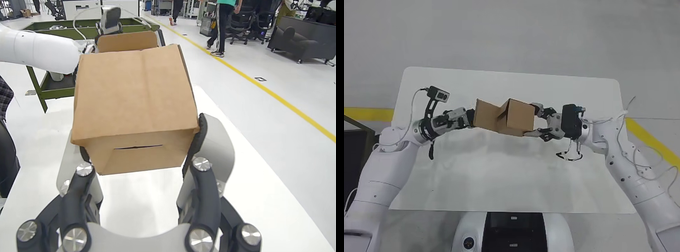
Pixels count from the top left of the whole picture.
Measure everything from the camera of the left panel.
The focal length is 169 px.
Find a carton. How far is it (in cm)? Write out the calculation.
Location: (133, 95)
Edges: (73, 117), (195, 103)
Size in pixels = √((195 − 73)² + (117 − 103)²) = 123 px
Real size ≈ 7.1 cm
Distance from the camera = focal length × real size / size in pixels = 169 × 7.1 / 123 = 9.8 cm
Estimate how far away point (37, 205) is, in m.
0.34
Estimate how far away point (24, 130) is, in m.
1.57
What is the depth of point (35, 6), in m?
5.04
